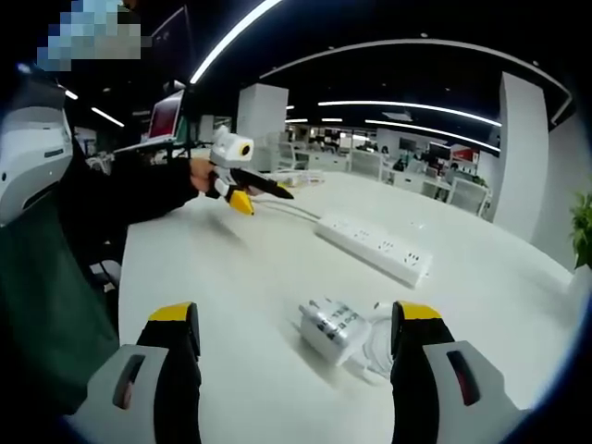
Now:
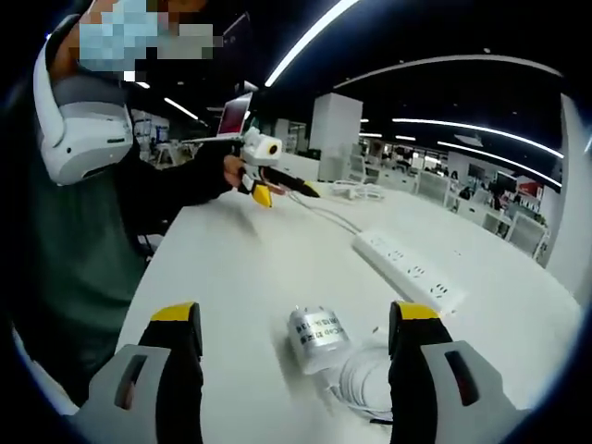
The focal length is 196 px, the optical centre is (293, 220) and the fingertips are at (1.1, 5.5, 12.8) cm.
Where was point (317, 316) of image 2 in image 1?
[330, 309]
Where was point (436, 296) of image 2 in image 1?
[410, 265]
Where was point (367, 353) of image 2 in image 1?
[379, 325]
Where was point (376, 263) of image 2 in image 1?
[343, 244]
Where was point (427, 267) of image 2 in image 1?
[395, 241]
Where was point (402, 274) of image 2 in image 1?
[374, 250]
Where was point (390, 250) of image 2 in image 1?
[355, 230]
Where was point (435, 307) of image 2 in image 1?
[411, 275]
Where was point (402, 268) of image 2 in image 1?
[372, 245]
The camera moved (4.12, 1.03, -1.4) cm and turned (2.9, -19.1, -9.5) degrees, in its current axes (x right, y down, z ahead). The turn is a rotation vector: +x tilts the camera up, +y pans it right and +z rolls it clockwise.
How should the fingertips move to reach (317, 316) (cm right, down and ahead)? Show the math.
Match in image 1: (330, 309)
Lens distortion: small
Corrected for the turn = (330, 309) rotated by (-2.9, 19.1, 9.5) degrees = (387, 344)
Disparity in x = 387 - 317 = 70 px
Pixels from centre = 387 - 293 = 94 px
Depth = (focal length · move right - pixels from centre · move ahead) / disparity = (196 · 4.12 - 94 · (-1.4)) / 70 = (807.52 - (-131.6)) / 70 = 939.12 / 70 = 13.4 cm
Right of the camera ≈ 1.7 cm
Down from the camera ≈ 7.2 cm
From the fingertips = (right, down, depth) - fingertips = (1.7, 7.2, 13.4) - (1.1, 5.5, 12.8) = (0.6, 1.7, 0.6) cm
Between the fingers? maybe
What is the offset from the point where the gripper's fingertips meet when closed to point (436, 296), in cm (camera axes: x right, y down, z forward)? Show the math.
Match in image 1: (410, 265)
Lens distortion: too large to triangulate
Depth ≈ 17.3 cm
Right of the camera ≈ 16.8 cm
Down from the camera ≈ 8.9 cm
From the fingertips = (right, down, depth) - fingertips = (16.8, 8.9, 17.3) - (1.1, 5.5, 12.8) = (15.7, 3.4, 4.5) cm
Between the fingers? no
